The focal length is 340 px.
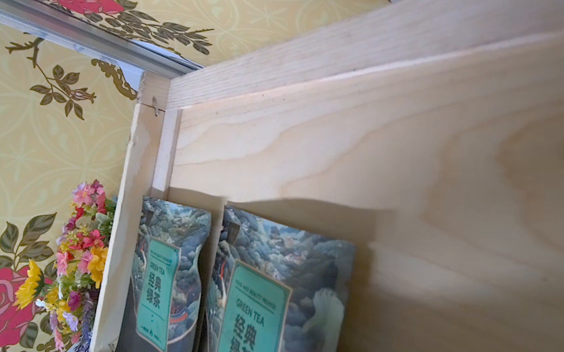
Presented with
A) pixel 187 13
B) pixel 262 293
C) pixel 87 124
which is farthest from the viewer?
pixel 87 124

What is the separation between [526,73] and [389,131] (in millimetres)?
34

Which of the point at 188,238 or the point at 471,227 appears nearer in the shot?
the point at 471,227

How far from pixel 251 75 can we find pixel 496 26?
0.097 meters

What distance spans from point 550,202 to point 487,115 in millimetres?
23

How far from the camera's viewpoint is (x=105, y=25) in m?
0.567

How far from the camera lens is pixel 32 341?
1.885 feet

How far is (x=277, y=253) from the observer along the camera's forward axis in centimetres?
11.2

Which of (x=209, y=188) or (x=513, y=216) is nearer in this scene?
(x=513, y=216)

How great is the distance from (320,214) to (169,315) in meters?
0.098

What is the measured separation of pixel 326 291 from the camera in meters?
0.096

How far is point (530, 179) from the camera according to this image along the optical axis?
0.239 ft

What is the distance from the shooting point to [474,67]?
86 millimetres

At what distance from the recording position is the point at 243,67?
15.9 cm

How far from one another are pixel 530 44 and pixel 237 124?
112mm

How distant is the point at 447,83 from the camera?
0.295ft

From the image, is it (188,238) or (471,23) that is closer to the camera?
(471,23)

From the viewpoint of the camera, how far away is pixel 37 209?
0.568 m

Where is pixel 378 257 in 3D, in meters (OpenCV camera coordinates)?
(0.027, 0.022, 0.096)

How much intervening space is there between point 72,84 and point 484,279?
2.230 feet

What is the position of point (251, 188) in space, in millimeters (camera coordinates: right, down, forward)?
(-13, 5, 143)

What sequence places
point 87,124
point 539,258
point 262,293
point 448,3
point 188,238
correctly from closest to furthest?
1. point 539,258
2. point 448,3
3. point 262,293
4. point 188,238
5. point 87,124

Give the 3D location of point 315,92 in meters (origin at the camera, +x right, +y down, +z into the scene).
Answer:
(0.012, -0.028, 0.125)
